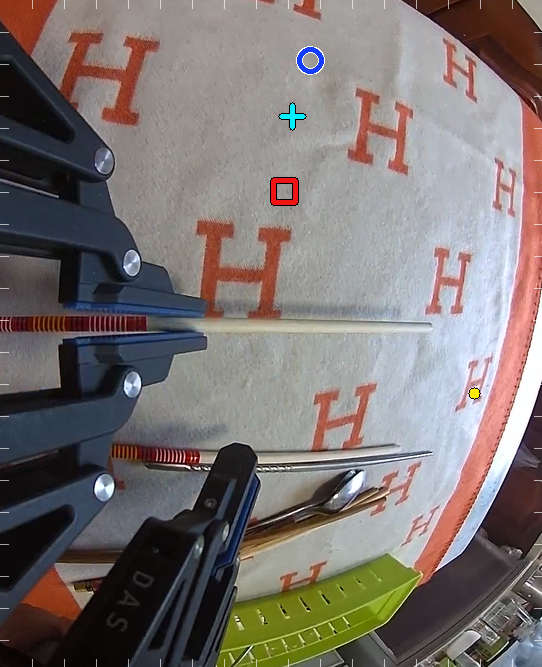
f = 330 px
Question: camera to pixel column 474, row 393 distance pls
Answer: 25.8 cm

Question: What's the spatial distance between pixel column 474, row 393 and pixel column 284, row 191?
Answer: 24.3 cm

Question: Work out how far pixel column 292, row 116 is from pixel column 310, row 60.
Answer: 3.8 cm

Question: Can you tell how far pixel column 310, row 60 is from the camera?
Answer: 12.8 cm

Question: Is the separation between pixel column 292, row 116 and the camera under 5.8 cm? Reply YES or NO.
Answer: NO

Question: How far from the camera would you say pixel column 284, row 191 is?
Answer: 14.5 cm

